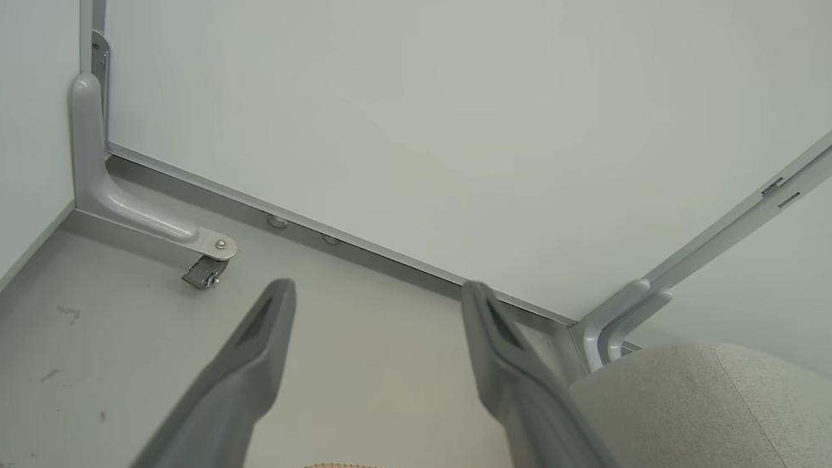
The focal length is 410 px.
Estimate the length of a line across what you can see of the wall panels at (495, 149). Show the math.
Real size: about 101.3 cm
Edges: (133, 149), (805, 149)
Size in the image = 805 - 133 = 672 px
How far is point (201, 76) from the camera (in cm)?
53.6
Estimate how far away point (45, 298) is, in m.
0.506
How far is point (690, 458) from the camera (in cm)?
45.4
